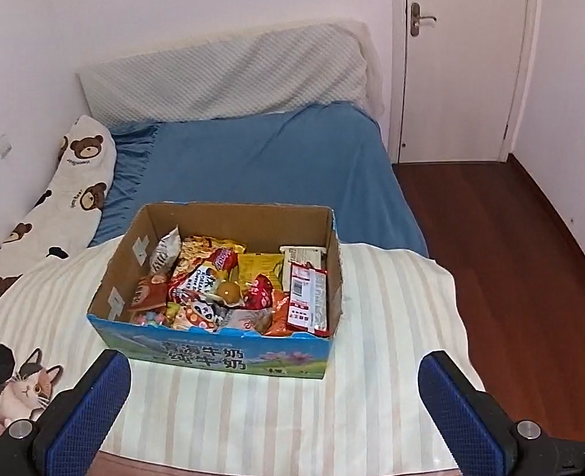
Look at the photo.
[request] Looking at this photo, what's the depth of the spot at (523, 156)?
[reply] 6.5 feet
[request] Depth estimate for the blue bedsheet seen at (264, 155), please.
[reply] 4.9 feet
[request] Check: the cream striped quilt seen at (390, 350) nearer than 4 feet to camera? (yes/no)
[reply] yes
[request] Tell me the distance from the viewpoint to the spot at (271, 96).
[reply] 5.8 feet
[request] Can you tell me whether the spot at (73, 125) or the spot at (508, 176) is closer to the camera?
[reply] the spot at (73, 125)
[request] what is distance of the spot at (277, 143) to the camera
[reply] 5.1 feet
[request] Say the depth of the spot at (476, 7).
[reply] 4.8 feet
